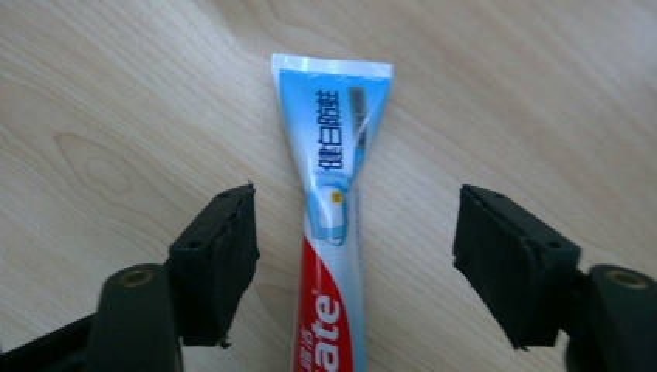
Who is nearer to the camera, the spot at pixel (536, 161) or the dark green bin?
Not visible
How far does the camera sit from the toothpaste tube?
~137 millimeters
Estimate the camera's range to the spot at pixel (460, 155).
~184 millimeters
